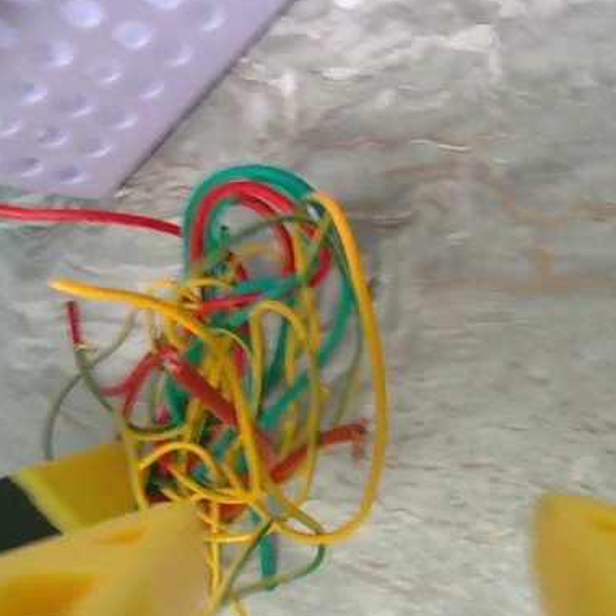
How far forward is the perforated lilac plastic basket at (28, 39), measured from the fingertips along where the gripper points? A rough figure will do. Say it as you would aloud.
one hundred millimetres
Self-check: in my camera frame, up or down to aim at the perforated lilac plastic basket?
up
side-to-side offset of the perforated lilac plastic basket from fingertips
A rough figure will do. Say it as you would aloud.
left eighty-four millimetres
